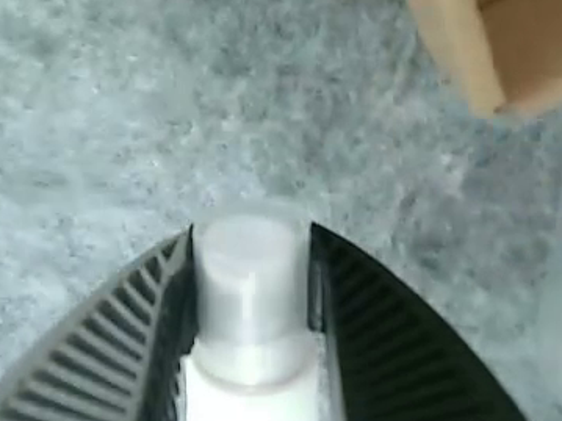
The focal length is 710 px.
(1) Which lies at the greater depth: pixel (425,68) or pixel (227,341)?
Solution: Pixel (425,68), I'd say.
(2) Which lies at the greater depth: pixel (334,266) or pixel (129,89)?
Solution: Pixel (129,89), I'd say.
(3) Which lies at the greater depth: pixel (437,291) or pixel (215,282)?
Solution: Pixel (437,291), I'd say.
(4) How far from the camera would you say pixel (224,172) is? A rough figure will do.
Solution: About 16 centimeters from the camera.
(5) If I drew a straight line from pixel (227,341) to pixel (224,172), how long would it be? A rough figure will do.
Solution: Roughly 5 centimeters.
(6) how far pixel (334,266) from pixel (437,291)
A rough figure will do.
Solution: Looks like 6 centimeters.
(7) Can you measure pixel (425,68) to pixel (215,282)? A rough figure will do.
Solution: About 7 centimeters.
